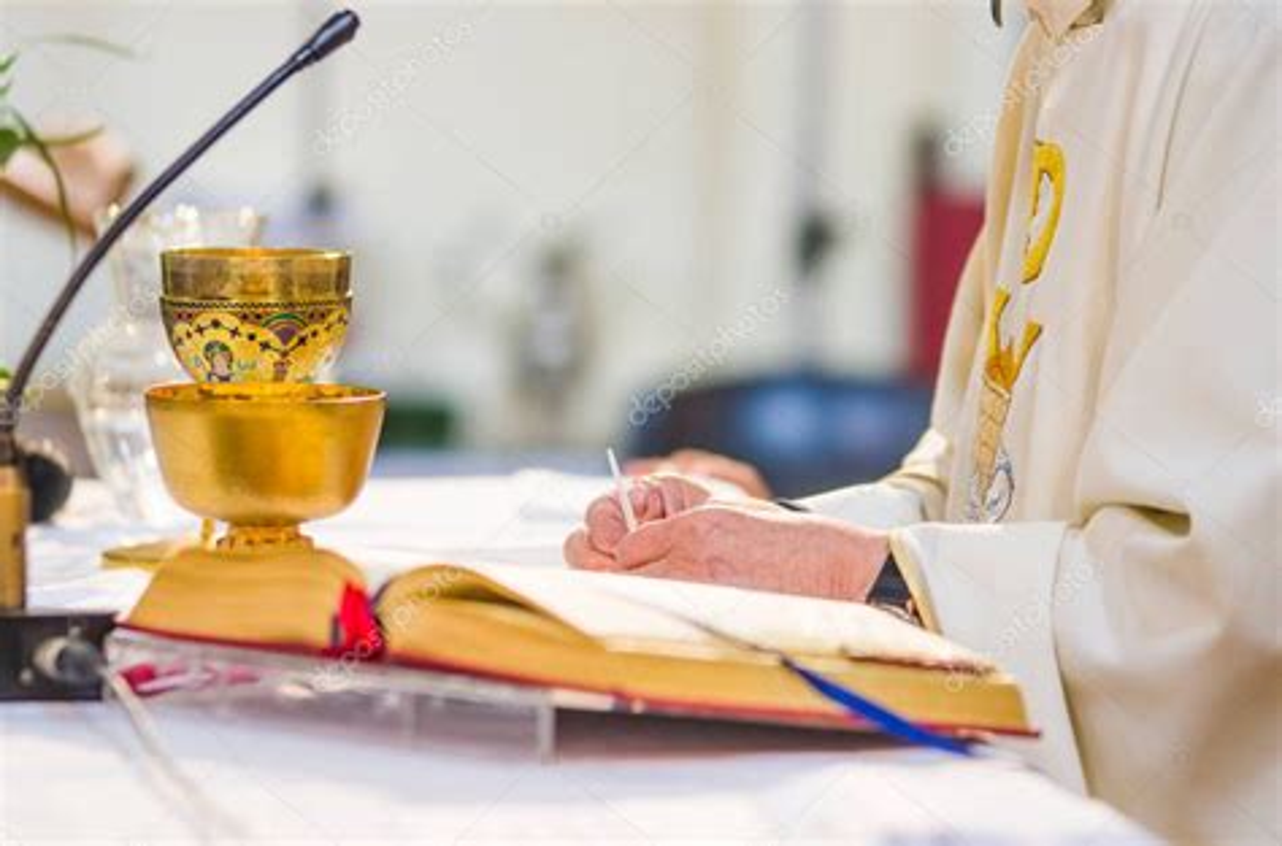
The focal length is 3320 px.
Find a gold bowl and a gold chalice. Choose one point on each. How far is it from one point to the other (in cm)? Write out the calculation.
Gold bowl: at (263, 452), depth ≈ 164.7 cm
Gold chalice: at (247, 331), depth ≈ 169.5 cm
Offset in the image plane ≈ 6.3 cm
Depth offset = 169.5 - 164.7 = 4.8 cm
Straight-line distance = sqrt(offset in the image plane^2 + depth offset^2) = sqrt(6.3^2 + 4.8^2) = 7.9 cm
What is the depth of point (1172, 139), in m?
1.845
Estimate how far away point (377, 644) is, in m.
1.590
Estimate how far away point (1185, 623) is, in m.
1.753
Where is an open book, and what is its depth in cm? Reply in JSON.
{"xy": [588, 636], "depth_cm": 154.3}
